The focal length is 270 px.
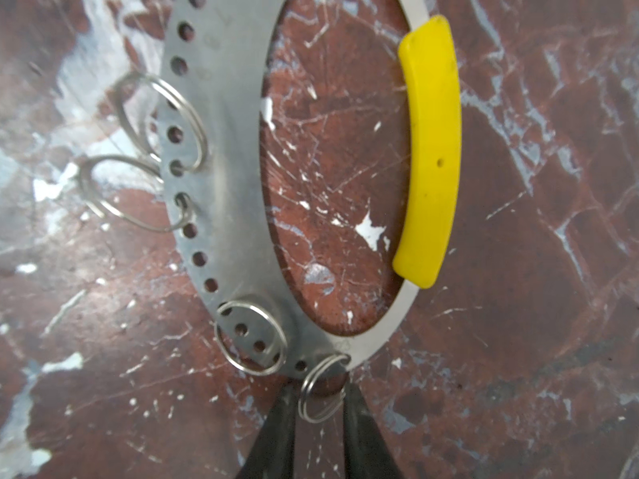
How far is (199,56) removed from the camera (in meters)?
0.07

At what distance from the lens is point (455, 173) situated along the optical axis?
0.09 metres

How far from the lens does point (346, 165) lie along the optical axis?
0.09m

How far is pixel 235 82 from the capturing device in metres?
0.07

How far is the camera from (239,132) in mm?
77

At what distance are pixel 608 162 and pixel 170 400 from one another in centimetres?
19.6

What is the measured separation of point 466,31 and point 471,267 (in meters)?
0.08

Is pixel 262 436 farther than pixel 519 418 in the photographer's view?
No

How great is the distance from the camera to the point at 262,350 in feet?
0.29

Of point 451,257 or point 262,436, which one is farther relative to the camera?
point 451,257

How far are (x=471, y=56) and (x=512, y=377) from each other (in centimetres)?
13.0

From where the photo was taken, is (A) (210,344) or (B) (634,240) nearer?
(A) (210,344)

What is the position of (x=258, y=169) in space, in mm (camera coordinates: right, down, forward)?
(-18, -20, 80)

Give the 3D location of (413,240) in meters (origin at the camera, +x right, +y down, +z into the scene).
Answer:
(0.032, 0.001, 0.094)

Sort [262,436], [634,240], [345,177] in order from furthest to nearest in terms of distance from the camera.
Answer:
1. [634,240]
2. [345,177]
3. [262,436]

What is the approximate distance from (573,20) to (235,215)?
141 millimetres

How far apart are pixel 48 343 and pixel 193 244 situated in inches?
1.85

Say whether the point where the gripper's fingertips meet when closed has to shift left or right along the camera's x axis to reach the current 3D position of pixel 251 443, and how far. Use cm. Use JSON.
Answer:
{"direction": "left", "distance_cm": 2.2}

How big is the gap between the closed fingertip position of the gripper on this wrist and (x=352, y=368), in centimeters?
1.7

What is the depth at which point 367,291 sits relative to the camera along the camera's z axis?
0.323ft

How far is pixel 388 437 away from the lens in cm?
11.3

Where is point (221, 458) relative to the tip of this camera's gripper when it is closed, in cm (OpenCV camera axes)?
(-3.2, 2.2, 0.0)

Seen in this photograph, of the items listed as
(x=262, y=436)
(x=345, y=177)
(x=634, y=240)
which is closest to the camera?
(x=262, y=436)

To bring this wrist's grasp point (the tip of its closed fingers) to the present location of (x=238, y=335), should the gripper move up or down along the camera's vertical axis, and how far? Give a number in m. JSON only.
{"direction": "up", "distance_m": 0.022}

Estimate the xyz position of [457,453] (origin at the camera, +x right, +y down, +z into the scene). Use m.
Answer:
(0.064, 0.094, 0.126)

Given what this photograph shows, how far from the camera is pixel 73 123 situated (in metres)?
0.07

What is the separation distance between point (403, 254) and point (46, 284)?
10.7cm
